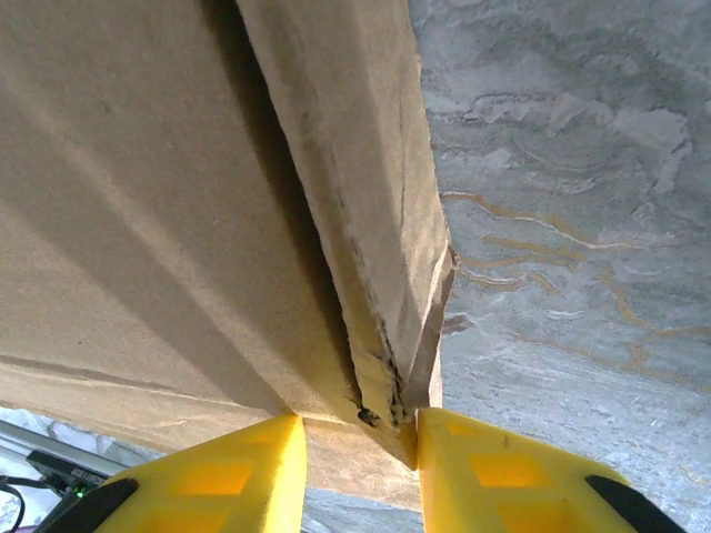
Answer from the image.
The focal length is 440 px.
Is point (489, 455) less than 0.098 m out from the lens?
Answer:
Yes
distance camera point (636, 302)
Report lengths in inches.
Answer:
4.0 in
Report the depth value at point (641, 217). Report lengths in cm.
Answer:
9.0 cm
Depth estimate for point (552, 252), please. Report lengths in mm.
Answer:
102 mm
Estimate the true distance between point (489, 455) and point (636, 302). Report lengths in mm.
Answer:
57 mm
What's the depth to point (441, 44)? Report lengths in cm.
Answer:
8.5 cm
